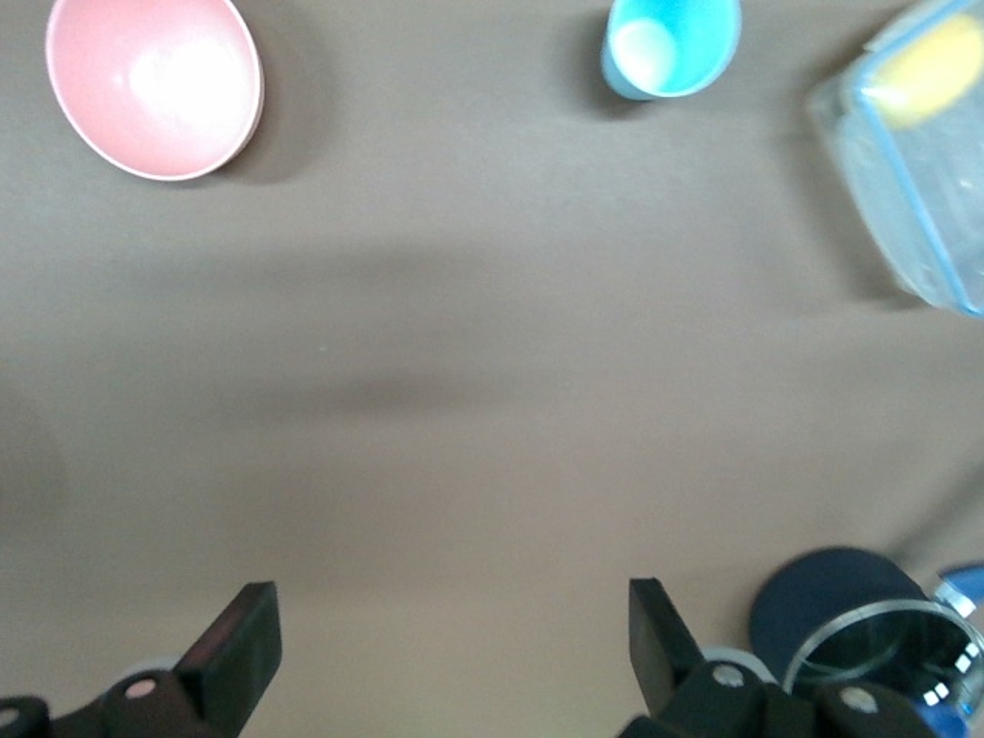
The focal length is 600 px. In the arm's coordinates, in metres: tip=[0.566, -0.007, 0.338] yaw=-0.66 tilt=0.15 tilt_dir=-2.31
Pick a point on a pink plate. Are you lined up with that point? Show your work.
Pink plate: at (156, 77)
Where the gripper would land: (483, 334)
Gap right in the picture ≈ -0.235 m
Gap up in the picture ≈ 0.195 m
Picture right, in the arm's axes = (cos(yaw), sin(yaw)) = (cos(-0.66), sin(-0.66)) = (0.790, -0.613)
Picture up, in the arm's axes = (-sin(yaw), cos(yaw)) = (0.613, 0.790)
Move = gap right * picture right + gap up * picture up = -0.235 * (0.790, -0.613) + 0.195 * (0.613, 0.790) = (-0.066, 0.298) m
Goal = tip + move = (0.566, -0.007) + (-0.066, 0.298) = (0.500, 0.291) m
Distance to move = sqrt((-0.066)^2 + 0.298^2) = 0.305 m
Lined up (within 0.02 m)? 0.305 >= 0.02, so no
